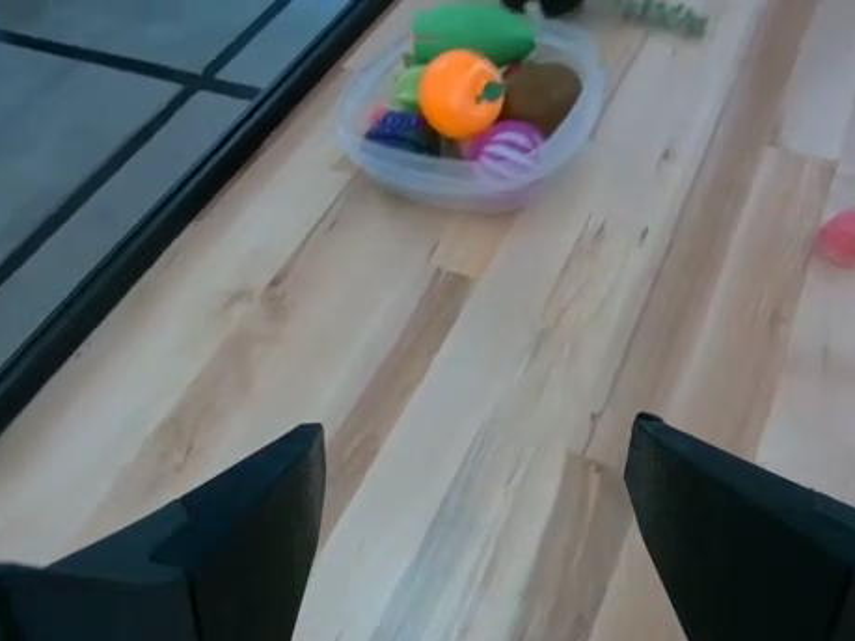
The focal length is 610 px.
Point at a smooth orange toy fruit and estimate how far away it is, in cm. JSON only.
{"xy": [461, 86], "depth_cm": 37.5}
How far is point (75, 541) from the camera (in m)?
0.330
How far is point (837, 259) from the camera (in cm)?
34.9
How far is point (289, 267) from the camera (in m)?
0.416
